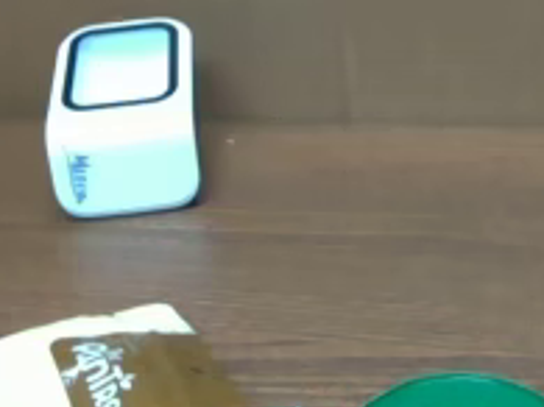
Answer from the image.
### Next: pixel x=514, y=68 or pixel x=115, y=338, which is closer to the camera? Tell me briefly.
Pretty sure it's pixel x=115, y=338.

### please estimate depth for pixel x=82, y=34
Tell me briefly.
Estimated at 0.611 meters.

### Give the depth of pixel x=319, y=79 relative to the camera. Tell me briefly.
Roughly 0.648 meters from the viewpoint.

### Estimate the distance from the camera to pixel x=378, y=112. Tell me briefly.
It's roughly 0.646 meters from the lens.

